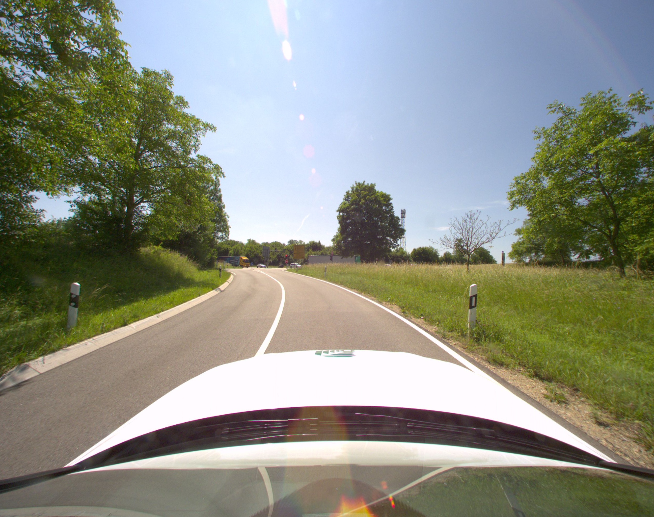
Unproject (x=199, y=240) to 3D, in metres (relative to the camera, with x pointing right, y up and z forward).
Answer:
(-16.42, 1.96, 30.46)

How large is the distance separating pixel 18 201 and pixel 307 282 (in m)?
12.1

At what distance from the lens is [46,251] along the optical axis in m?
9.44

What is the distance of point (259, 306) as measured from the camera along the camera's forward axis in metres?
8.14

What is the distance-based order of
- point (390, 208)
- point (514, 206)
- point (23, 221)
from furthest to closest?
point (390, 208) > point (514, 206) > point (23, 221)

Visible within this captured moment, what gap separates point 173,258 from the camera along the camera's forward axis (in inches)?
746

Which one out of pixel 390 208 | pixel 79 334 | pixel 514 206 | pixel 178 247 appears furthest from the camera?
pixel 390 208

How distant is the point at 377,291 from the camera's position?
10775 millimetres

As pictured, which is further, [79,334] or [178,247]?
[178,247]

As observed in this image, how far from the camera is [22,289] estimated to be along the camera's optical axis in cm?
705

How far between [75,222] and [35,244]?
561cm

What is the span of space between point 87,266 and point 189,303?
559 cm

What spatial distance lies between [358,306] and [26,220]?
10.4 meters

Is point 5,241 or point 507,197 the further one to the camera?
point 507,197

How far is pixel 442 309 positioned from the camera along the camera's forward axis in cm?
697

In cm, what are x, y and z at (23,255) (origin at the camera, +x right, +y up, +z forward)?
(-944, 6, 749)

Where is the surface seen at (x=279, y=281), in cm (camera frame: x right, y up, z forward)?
(-366, -169, 1722)

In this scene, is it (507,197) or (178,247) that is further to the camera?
(178,247)

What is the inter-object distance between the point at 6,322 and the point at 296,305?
6833mm

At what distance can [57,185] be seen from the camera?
752 cm

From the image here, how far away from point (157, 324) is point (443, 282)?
1072 centimetres

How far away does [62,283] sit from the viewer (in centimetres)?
828

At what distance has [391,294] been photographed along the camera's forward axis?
9729mm
